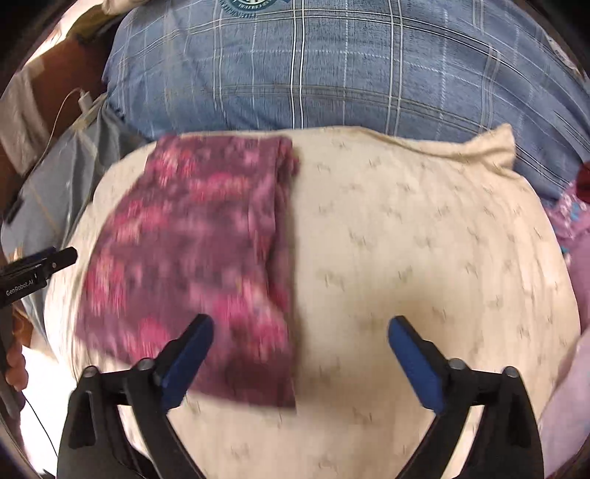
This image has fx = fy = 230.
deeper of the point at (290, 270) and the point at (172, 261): the point at (290, 270)
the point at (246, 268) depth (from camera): 15 cm
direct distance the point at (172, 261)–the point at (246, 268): 6 cm
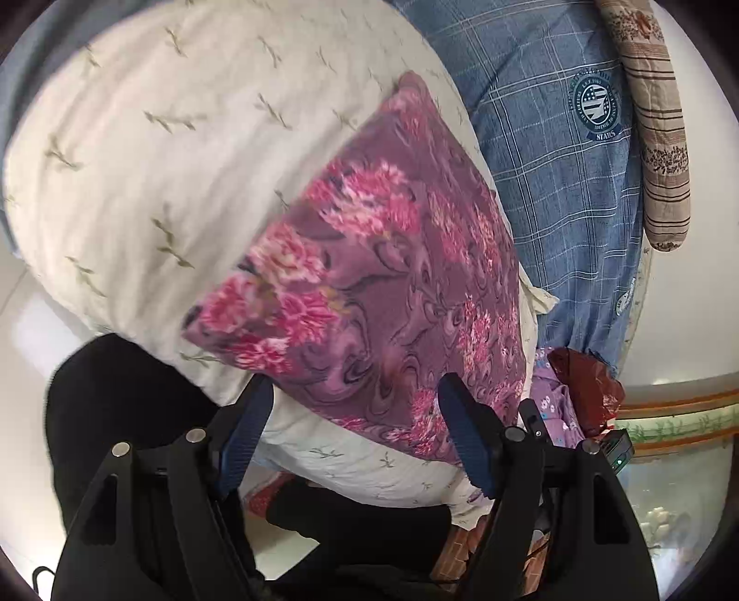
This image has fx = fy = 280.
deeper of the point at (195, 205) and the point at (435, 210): the point at (435, 210)
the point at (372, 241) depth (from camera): 13 cm
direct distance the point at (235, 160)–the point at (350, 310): 9 cm
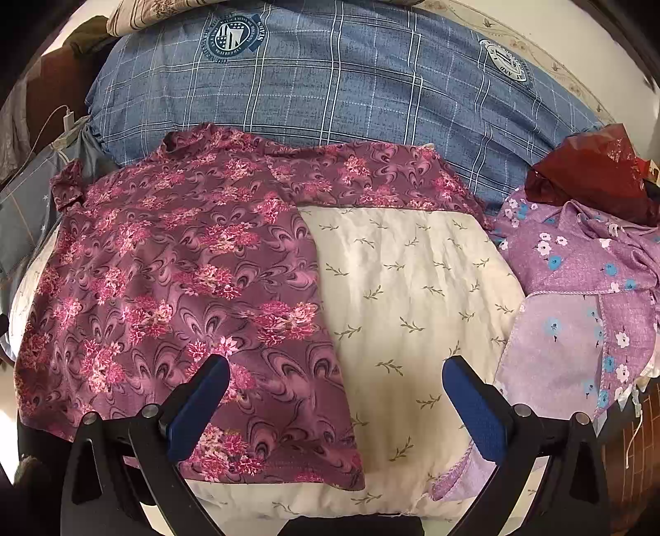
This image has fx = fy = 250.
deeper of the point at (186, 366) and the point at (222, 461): the point at (186, 366)
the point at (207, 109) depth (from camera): 38 cm
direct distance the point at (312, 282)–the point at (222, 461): 18 cm
